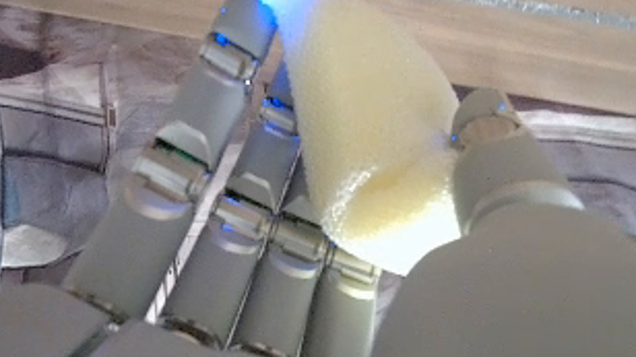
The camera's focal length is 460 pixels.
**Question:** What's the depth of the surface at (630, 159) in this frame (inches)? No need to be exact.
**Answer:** 25

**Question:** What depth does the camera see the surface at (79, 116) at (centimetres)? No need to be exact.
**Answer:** 58

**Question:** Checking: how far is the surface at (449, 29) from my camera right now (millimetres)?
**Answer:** 416

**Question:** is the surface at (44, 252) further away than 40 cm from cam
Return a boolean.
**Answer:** True

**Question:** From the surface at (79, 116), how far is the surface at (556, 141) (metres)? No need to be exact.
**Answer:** 0.62

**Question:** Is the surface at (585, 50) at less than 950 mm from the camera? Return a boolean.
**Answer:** True

